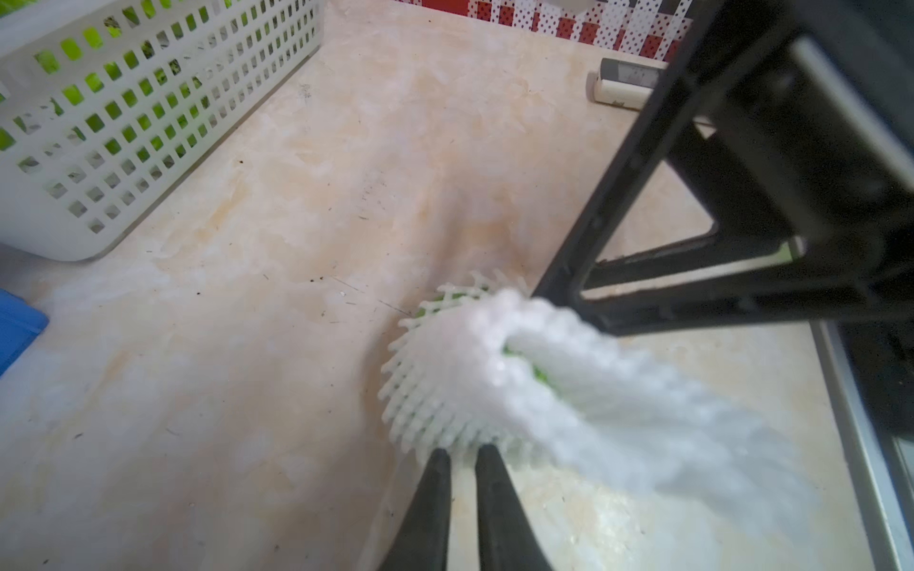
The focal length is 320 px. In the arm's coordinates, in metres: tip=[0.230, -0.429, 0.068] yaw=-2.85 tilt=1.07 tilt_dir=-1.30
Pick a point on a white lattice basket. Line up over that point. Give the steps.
White lattice basket: pixel (131, 80)
Going straight down, the gripper lands at: (458, 481)
Gap right in the image ≈ -0.168 m
Gap up in the image ≈ 0.160 m
Image right, in the arm's axes = (cos(yaw), sin(yaw)) = (cos(-2.85), sin(-2.85)) = (-0.958, -0.287)
Image up, in the arm's axes = (-sin(yaw), cos(yaw)) = (0.287, -0.958)
Move = gap right × image right + gap up × image up = -0.168 × (-0.958, -0.287) + 0.160 × (0.287, -0.958) = (0.207, -0.105) m
New position = tip + move = (0.230, -0.429) + (0.207, -0.105) = (0.437, -0.534) m
Length of the move = √(0.207² + (-0.105)²) = 0.232 m
Already lined up (within 0.02 m)? 0.232 ≥ 0.02, so no
